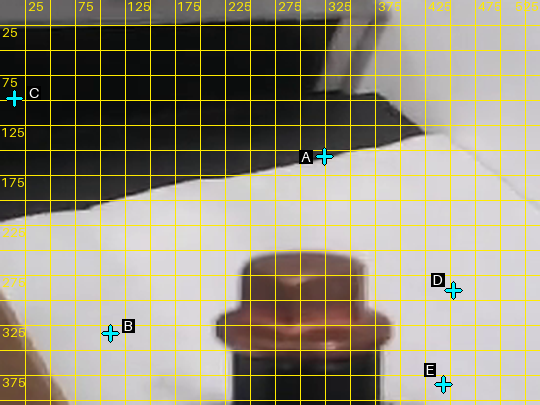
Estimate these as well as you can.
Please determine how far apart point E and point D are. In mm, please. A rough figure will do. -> Approximately 90 mm
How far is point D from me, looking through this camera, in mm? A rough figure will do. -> Approximately 601 mm
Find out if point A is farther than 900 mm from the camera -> No
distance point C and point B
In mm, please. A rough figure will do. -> Approximately 188 mm
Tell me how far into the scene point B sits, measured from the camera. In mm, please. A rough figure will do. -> Approximately 464 mm
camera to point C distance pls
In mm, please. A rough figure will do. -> Approximately 581 mm
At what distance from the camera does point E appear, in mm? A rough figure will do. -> Approximately 525 mm
